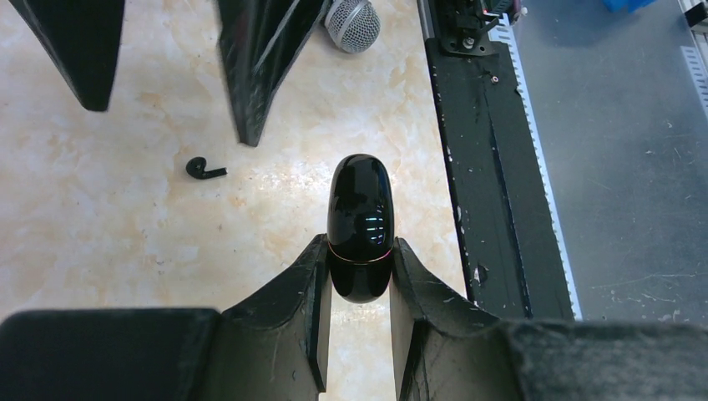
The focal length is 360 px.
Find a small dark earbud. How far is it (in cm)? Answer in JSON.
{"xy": [198, 163], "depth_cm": 29.7}
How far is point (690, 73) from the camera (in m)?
0.57
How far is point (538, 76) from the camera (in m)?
0.46
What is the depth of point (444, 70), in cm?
41.2
